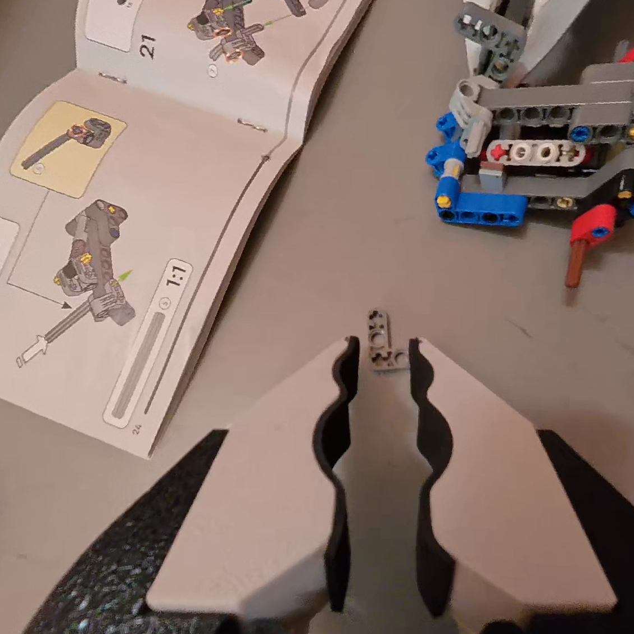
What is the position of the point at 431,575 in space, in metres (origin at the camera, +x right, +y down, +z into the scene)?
(0.019, 0.043, 0.066)

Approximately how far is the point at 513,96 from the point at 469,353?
0.085 m

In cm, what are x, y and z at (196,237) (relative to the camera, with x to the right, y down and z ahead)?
(-4.1, -2.6, 18.2)

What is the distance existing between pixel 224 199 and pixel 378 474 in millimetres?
116

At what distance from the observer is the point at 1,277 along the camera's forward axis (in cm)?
19.3

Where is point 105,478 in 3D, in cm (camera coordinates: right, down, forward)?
(-7.2, 5.9, 16.4)

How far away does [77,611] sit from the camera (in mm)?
62

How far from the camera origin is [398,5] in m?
0.219

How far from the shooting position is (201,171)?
0.631 ft

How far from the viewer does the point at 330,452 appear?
0.323 feet

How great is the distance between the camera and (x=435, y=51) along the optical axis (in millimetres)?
208

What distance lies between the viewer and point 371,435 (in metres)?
0.154

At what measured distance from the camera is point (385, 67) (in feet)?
0.685

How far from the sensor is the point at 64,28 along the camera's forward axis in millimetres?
240
